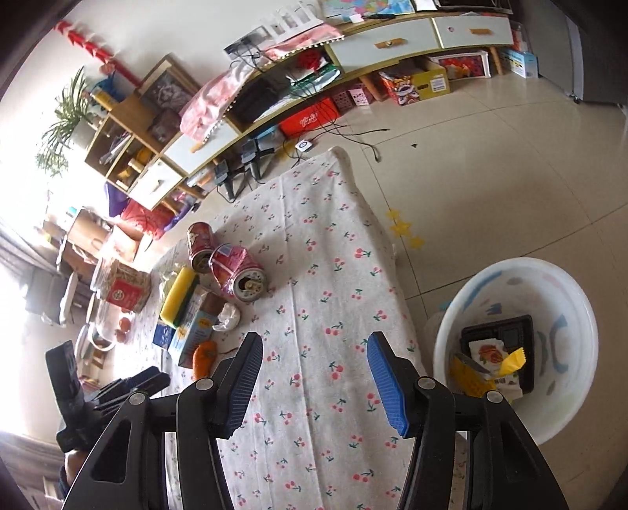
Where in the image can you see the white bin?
(550, 298)

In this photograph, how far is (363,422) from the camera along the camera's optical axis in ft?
0.608

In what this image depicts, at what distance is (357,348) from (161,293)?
1.067 feet

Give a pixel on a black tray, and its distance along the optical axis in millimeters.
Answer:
(514, 334), 243 millimeters

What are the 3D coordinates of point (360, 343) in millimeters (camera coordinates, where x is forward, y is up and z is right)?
(222, -64, 42)

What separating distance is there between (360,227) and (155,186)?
1.297 m

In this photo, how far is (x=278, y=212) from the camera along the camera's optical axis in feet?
1.143

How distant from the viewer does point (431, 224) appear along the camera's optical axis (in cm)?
56.1

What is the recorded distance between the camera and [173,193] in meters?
1.246

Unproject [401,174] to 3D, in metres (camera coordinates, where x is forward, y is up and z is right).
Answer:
(0.670, 0.314, 0.264)

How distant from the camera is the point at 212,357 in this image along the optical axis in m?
0.296

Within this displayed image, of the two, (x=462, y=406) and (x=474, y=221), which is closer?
(x=462, y=406)

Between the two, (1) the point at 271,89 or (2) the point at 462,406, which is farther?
(1) the point at 271,89

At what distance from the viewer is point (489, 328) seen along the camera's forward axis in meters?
0.265

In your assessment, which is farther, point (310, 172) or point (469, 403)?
point (310, 172)

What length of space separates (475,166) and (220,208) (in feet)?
3.616

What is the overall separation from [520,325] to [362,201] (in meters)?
0.284

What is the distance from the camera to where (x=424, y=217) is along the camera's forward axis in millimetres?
579

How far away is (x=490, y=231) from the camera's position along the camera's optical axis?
0.474 meters
